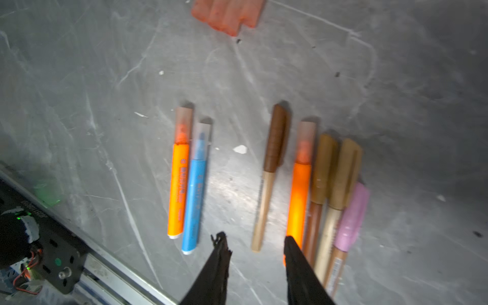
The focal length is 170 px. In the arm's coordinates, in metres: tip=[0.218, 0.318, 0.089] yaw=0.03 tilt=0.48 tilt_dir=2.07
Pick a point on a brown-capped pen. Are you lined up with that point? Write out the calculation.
Brown-capped pen: at (269, 171)
Going straight down, the gripper lands at: (269, 202)
Error right in the picture ≈ 0.000 m
Error up in the picture ≈ 0.028 m
Picture right, in the arm's axes = (cos(yaw), sin(yaw)) = (cos(0.03), sin(0.03)) = (1.000, 0.030)
Picture up, in the arm's axes = (-sin(yaw), cos(yaw)) = (-0.030, 1.000)
Move = error right · picture right + error up · picture up = 0.000 · (1.000, 0.030) + 0.028 · (-0.030, 1.000) = (-0.001, 0.028) m
New position = tip + move = (0.218, 0.318) + (-0.001, 0.028) = (0.217, 0.346) m
Distance to move = √((-0.001)² + 0.028²) = 0.028 m
Lined up (within 0.02 m)? 0.028 ≥ 0.02, so no
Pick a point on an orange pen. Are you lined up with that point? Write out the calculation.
Orange pen: at (178, 190)
Going straight down, the gripper lands at: (269, 202)
Error right in the picture ≈ -0.096 m
Error up in the picture ≈ 0.005 m
Picture right, in the arm's axes = (cos(yaw), sin(yaw)) = (cos(0.03), sin(0.03)) = (1.000, 0.030)
Picture up, in the arm's axes = (-sin(yaw), cos(yaw)) = (-0.030, 1.000)
Move = error right · picture right + error up · picture up = -0.096 · (1.000, 0.030) + 0.005 · (-0.030, 1.000) = (-0.096, 0.002) m
New position = tip + move = (0.218, 0.318) + (-0.096, 0.002) = (0.122, 0.320) m
Distance to move = √((-0.096)² + 0.002²) = 0.096 m
Lined up (within 0.02 m)? 0.096 ≥ 0.02, so no
